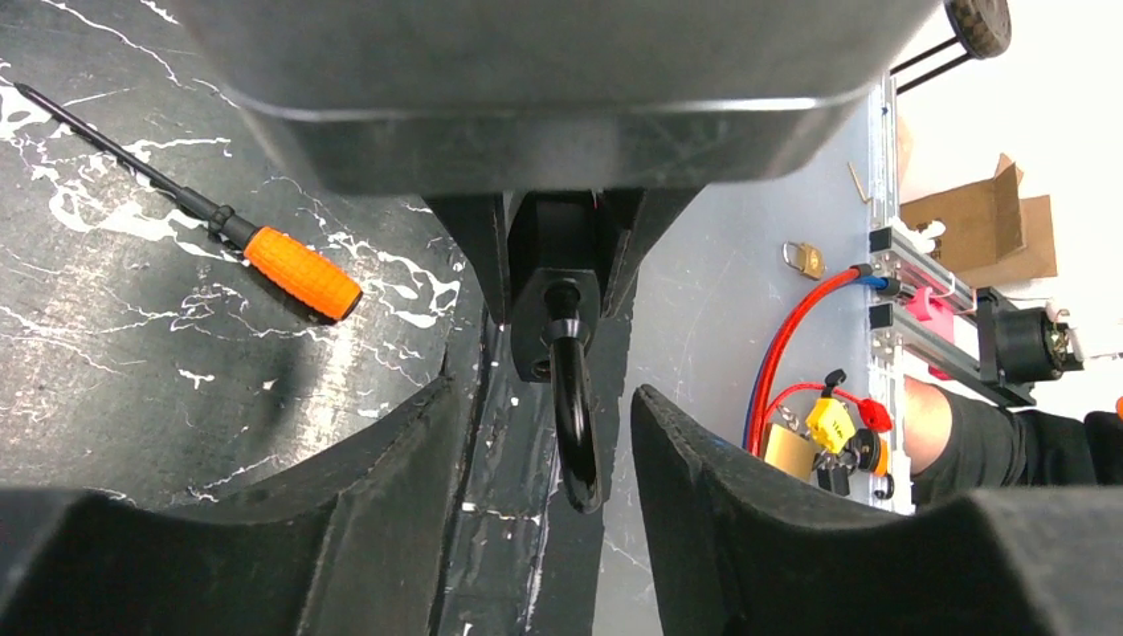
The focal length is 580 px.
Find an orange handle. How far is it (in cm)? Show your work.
Location: (306, 274)
Edges: (251, 238), (354, 307)
Apparent span = √((354 − 251)² + (307 − 238)²) = 124 px
Real span ≈ 6.4 cm
Depth = focal length × real span ÷ apparent span = 580 × 6.4 ÷ 124 = 29.9 cm
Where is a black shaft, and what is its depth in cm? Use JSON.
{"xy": [60, 113], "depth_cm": 27.6}
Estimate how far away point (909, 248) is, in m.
0.758
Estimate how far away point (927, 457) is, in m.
0.808
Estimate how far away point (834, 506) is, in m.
0.070
